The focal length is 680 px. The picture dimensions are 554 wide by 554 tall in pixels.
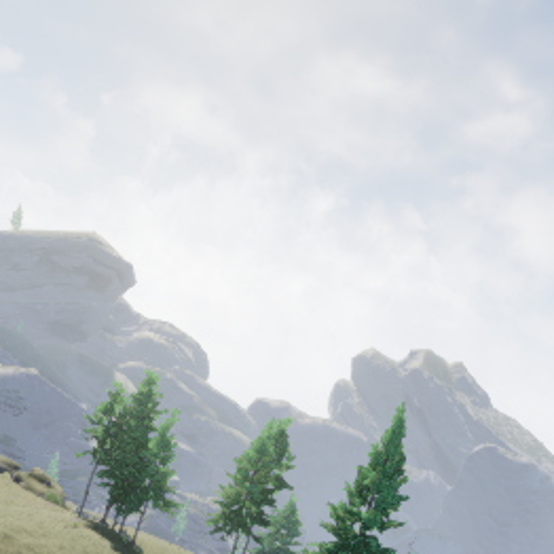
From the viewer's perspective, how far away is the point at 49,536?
38342 millimetres

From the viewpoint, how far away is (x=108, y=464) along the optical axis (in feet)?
163

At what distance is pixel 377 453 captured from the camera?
1400 inches

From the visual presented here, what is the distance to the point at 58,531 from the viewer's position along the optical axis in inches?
1560
